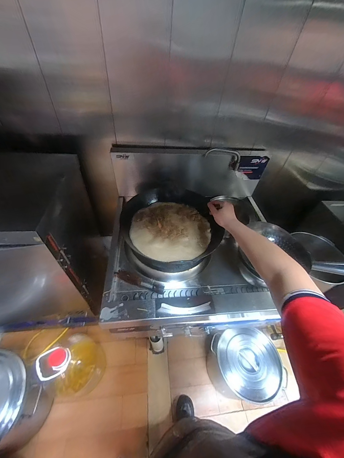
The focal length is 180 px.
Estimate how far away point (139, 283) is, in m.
0.828
